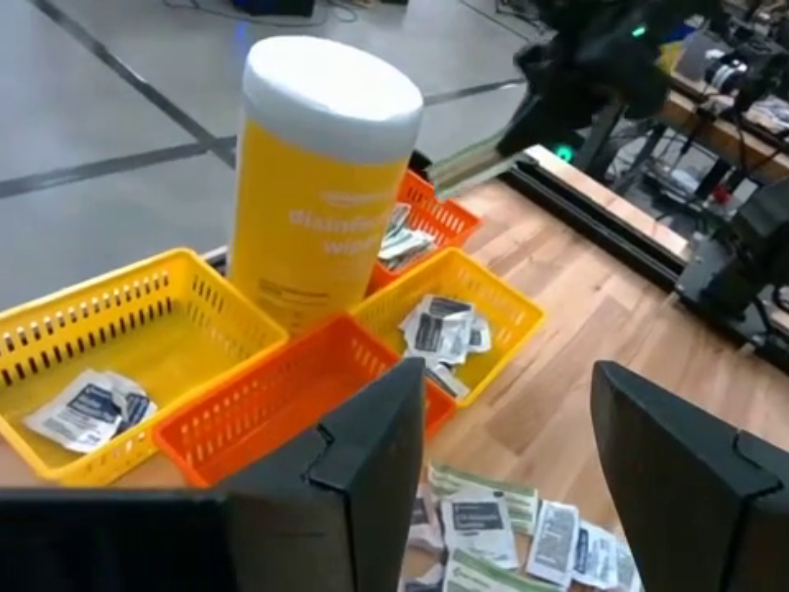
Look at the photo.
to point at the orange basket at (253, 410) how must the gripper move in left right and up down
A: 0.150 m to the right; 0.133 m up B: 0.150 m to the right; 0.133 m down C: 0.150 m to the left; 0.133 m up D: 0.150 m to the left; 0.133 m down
D
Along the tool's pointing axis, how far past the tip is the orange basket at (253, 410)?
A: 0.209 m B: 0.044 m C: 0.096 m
A
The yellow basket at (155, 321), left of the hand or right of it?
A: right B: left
B
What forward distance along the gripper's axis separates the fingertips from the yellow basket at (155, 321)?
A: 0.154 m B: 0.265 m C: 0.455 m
B
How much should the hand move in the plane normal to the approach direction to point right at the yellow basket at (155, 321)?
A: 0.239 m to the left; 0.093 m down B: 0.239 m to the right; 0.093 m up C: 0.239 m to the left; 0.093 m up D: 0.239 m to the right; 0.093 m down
A
